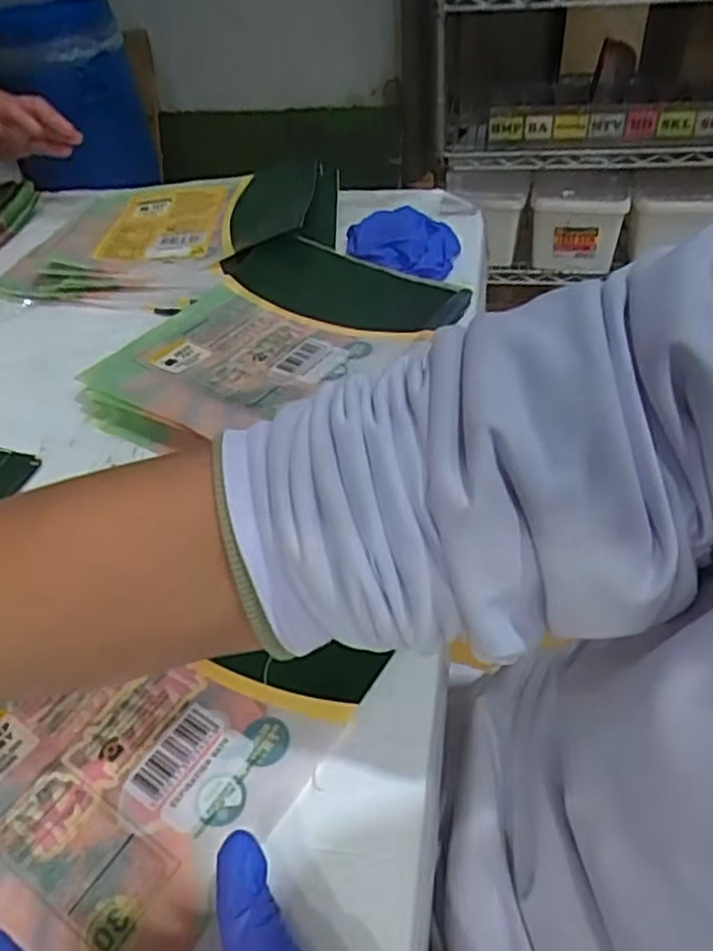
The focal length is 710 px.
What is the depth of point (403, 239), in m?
0.578
